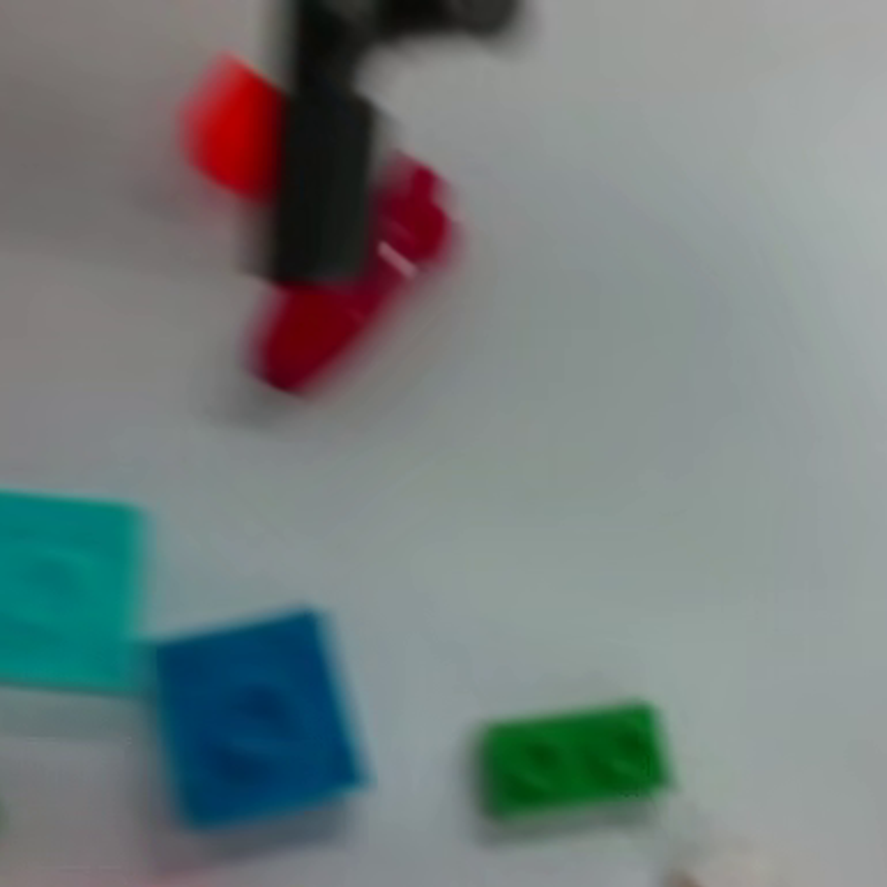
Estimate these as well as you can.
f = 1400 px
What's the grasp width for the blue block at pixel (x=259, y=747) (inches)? 1.2 inches
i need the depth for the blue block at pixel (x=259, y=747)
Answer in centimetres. 23.4 centimetres
